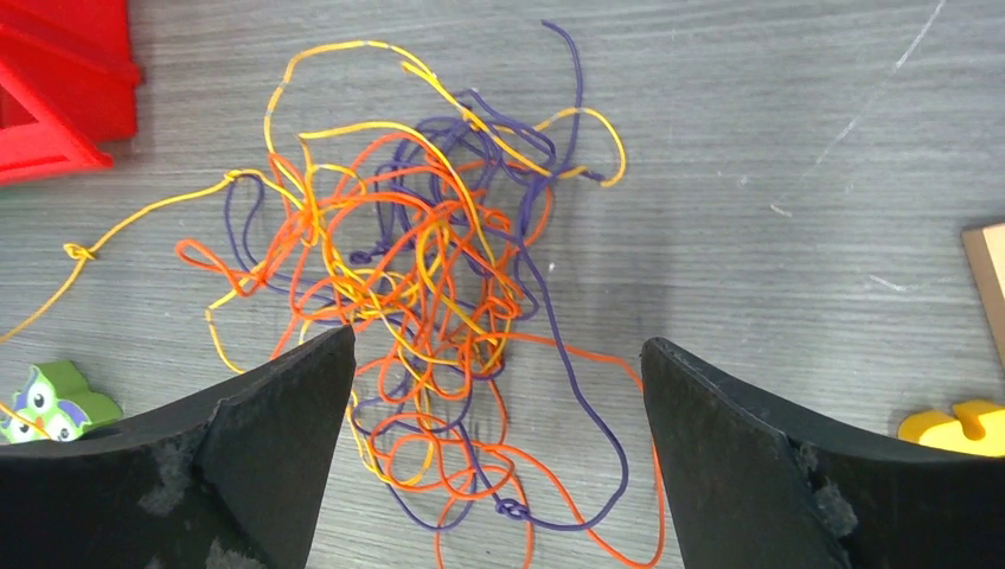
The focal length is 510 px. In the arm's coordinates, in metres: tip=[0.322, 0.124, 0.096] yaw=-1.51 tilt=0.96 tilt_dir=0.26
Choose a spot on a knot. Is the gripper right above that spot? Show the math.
Knot: at (75, 249)
Spot straight below the gripper: (550, 332)
Error right in the picture ≈ -0.285 m
Error up in the picture ≈ 0.044 m
Picture right, in the arm's axes = (cos(yaw), sin(yaw)) = (cos(-1.51), sin(-1.51)) = (0.061, -0.998)
Picture up, in the arm's axes = (-sin(yaw), cos(yaw)) = (0.998, 0.061)
Move = error right × picture right + error up × picture up = -0.285 × (0.061, -0.998) + 0.044 × (0.998, 0.061) = (0.027, 0.287) m
Goal = tip + move = (0.322, 0.124) + (0.027, 0.287) = (0.349, 0.411) m
Length of the move = √(0.027² + 0.287²) = 0.288 m
Lined up (within 0.02 m)? 0.288 ≥ 0.02, so no
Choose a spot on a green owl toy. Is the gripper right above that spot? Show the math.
Green owl toy: at (57, 402)
Spot straight below the gripper: (550, 332)
Error right in the picture ≈ -0.274 m
Error up in the picture ≈ -0.043 m
Picture right, in the arm's axes = (cos(yaw), sin(yaw)) = (cos(-1.51), sin(-1.51)) = (0.061, -0.998)
Picture up, in the arm's axes = (-sin(yaw), cos(yaw)) = (0.998, 0.061)
Move = error right × picture right + error up × picture up = -0.274 × (0.061, -0.998) + (-0.043) × (0.998, 0.061) = (-0.060, 0.271) m
Goal = tip + move = (0.322, 0.124) + (-0.060, 0.271) = (0.262, 0.395) m
Length of the move = √((-0.060)² + 0.271²) = 0.278 m
Lined up (within 0.02 m)? 0.278 ≥ 0.02, so no
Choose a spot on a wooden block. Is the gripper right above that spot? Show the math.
Wooden block: at (974, 236)
Spot straight below the gripper: (550, 332)
Error right in the picture ≈ 0.157 m
Error up in the picture ≈ 0.037 m
Picture right, in the arm's axes = (cos(yaw), sin(yaw)) = (cos(-1.51), sin(-1.51)) = (0.061, -0.998)
Picture up, in the arm's axes = (-sin(yaw), cos(yaw)) = (0.998, 0.061)
Move = error right × picture right + error up × picture up = 0.157 × (0.061, -0.998) + 0.037 × (0.998, 0.061) = (0.047, -0.154) m
Goal = tip + move = (0.322, 0.124) + (0.047, -0.154) = (0.369, -0.030) m
Length of the move = √(0.047² + (-0.154)²) = 0.161 m
Lined up (within 0.02 m)? 0.161 ≥ 0.02, so no
